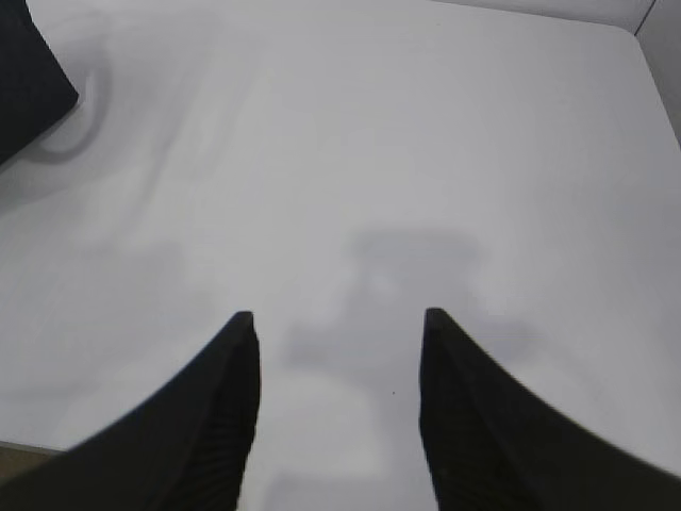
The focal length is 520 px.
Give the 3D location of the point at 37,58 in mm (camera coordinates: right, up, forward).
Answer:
(-260, 152, 448)

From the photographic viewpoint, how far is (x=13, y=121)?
0.44 metres

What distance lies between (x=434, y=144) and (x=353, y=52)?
0.16m

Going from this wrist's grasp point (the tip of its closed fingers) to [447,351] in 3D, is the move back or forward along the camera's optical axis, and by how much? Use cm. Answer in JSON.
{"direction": "back", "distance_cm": 2.5}

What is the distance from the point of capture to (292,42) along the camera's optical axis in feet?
1.95

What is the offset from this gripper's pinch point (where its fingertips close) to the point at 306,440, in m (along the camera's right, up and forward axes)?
(-0.022, -0.107, 0.219)

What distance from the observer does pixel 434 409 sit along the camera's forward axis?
0.10 meters

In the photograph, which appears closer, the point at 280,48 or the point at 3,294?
the point at 3,294

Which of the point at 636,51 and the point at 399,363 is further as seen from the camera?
the point at 636,51

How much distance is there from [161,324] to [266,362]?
0.08 meters

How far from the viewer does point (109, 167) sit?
0.47 meters

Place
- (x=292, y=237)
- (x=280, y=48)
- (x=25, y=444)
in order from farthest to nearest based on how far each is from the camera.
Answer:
1. (x=280, y=48)
2. (x=292, y=237)
3. (x=25, y=444)

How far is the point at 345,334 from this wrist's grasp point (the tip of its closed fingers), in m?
0.27

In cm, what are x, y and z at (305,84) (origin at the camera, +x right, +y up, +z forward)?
(-3.9, 16.0, 55.2)

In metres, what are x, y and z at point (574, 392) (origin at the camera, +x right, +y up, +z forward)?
(0.164, -0.110, 0.373)

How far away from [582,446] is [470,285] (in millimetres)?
358

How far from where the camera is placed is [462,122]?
53.5 cm

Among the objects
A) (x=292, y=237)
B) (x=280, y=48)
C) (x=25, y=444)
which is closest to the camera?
(x=25, y=444)

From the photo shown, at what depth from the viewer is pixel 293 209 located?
45.2cm

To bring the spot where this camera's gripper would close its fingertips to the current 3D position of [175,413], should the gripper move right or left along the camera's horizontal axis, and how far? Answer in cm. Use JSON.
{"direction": "left", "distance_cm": 2.3}

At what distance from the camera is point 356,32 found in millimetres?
616

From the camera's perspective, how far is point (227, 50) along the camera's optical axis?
57.7 centimetres

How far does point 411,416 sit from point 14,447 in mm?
252

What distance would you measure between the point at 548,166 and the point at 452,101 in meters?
0.12

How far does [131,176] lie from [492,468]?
0.45 m

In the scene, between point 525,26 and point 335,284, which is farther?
point 525,26

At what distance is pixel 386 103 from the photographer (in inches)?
21.44
